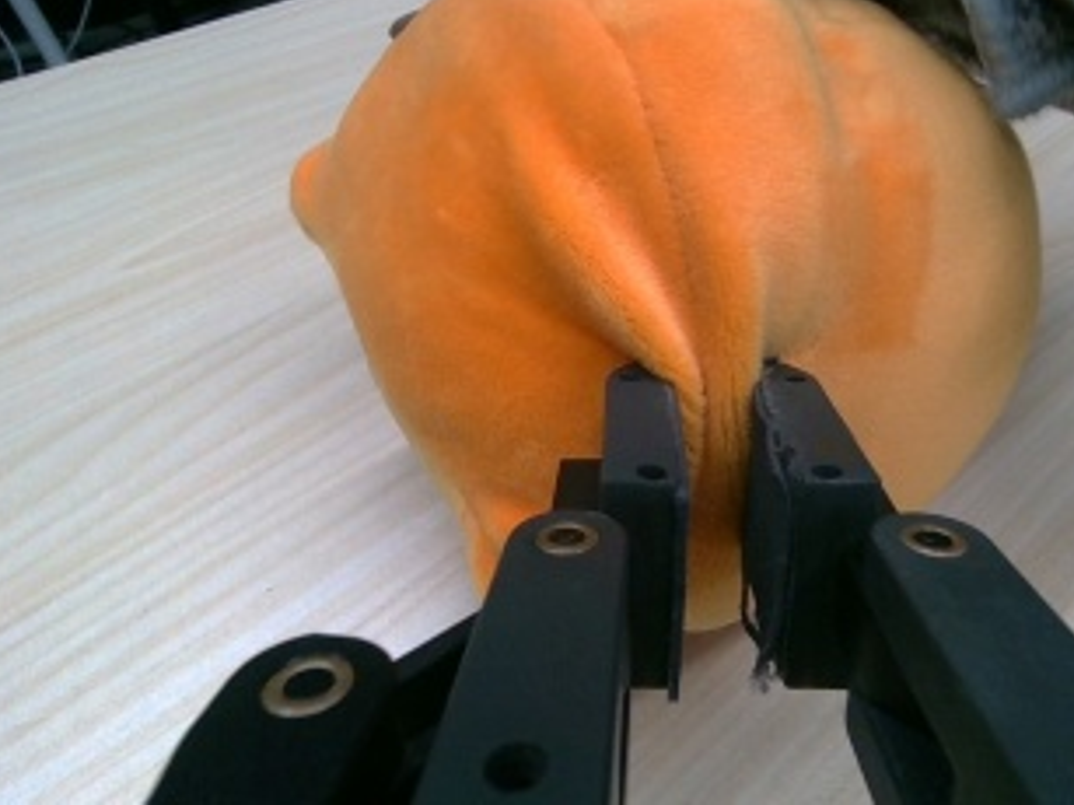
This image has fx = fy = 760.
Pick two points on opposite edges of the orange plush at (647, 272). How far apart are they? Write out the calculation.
Physical size ≈ 11.3 cm
Edges: (389, 399), (986, 106)
Apparent size = √((986 - 389)² + (399 - 106)²) = 665 px
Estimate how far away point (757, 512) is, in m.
0.091
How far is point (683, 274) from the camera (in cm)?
9.4
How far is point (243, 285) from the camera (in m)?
0.233
